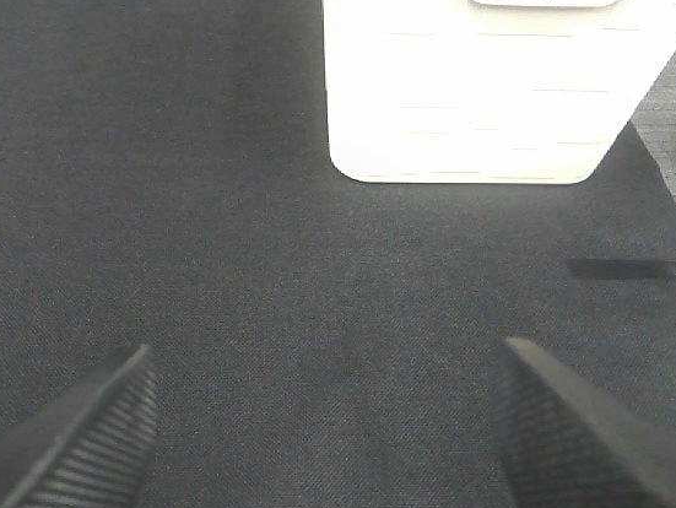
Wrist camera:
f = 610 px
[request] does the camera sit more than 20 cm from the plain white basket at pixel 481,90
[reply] yes
